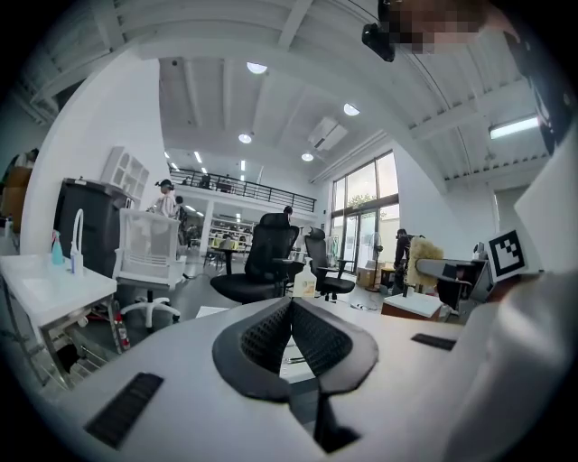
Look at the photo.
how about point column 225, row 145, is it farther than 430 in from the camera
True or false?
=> False.
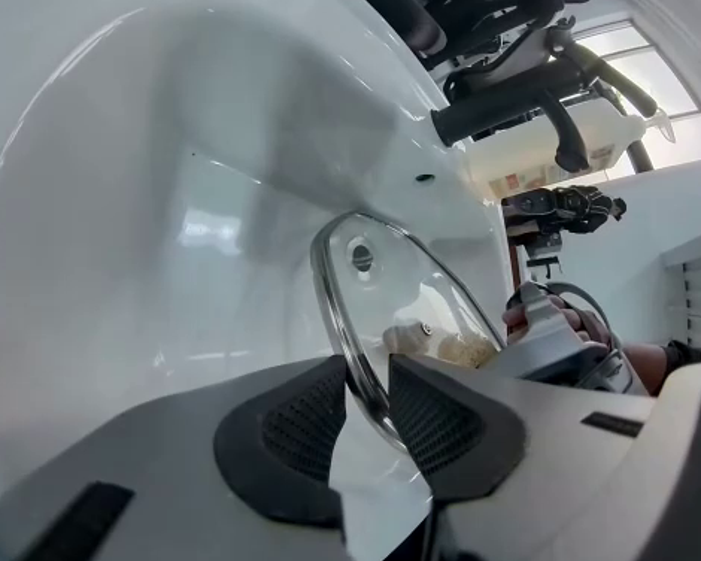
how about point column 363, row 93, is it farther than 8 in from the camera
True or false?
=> False.
